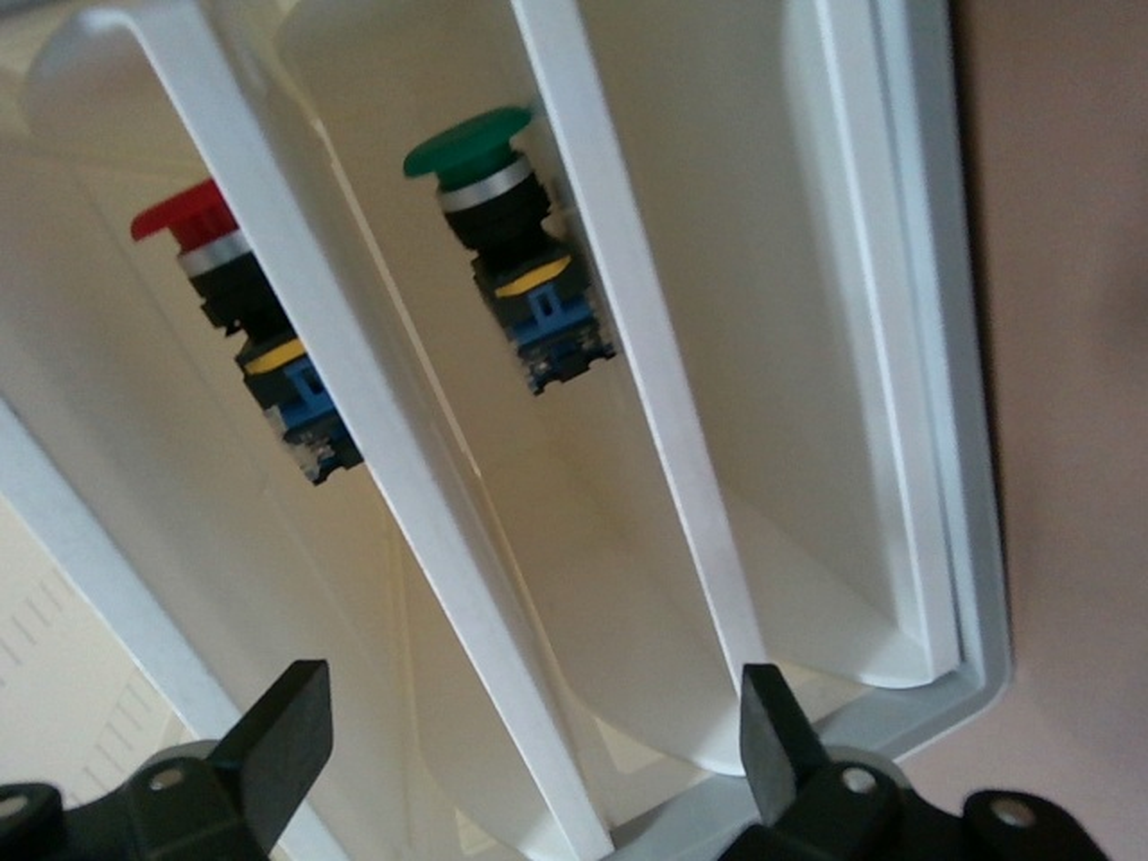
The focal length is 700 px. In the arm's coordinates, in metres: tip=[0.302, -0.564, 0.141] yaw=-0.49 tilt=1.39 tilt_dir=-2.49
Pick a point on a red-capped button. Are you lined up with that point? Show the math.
Red-capped button: pixel (189, 223)
Where the gripper would land, going straight down: (1043, 454)
Error right in the picture: about -0.124 m
Error up in the picture: about 0.050 m
Picture right, in the arm's axes = (cos(yaw), sin(yaw)) = (cos(-0.49), sin(-0.49)) = (0.882, -0.471)
Picture up, in the arm's axes = (-sin(yaw), cos(yaw)) = (0.471, 0.882)
Move = error right * picture right + error up * picture up = -0.124 * (0.882, -0.471) + 0.050 * (0.471, 0.882) = (-0.086, 0.103) m
New position = tip + move = (0.302, -0.564) + (-0.086, 0.103) = (0.216, -0.461) m
Length of the move = sqrt((-0.086)^2 + 0.103^2) = 0.134 m
Lined up (within 0.02 m)? 0.134 >= 0.02, so no
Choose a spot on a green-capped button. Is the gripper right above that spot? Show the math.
Green-capped button: pixel (472, 155)
Where the gripper would land, going straight down: (1043, 454)
Error right in the picture: about -0.131 m
Error up in the picture: about 0.033 m
Picture right, in the arm's axes = (cos(yaw), sin(yaw)) = (cos(-0.49), sin(-0.49)) = (0.882, -0.471)
Picture up, in the arm's axes = (-sin(yaw), cos(yaw)) = (0.471, 0.882)
Move = error right * picture right + error up * picture up = -0.131 * (0.882, -0.471) + 0.033 * (0.471, 0.882) = (-0.100, 0.091) m
New position = tip + move = (0.302, -0.564) + (-0.100, 0.091) = (0.202, -0.473) m
Length of the move = sqrt((-0.100)^2 + 0.091^2) = 0.135 m
Lined up (within 0.02 m)? 0.135 >= 0.02, so no
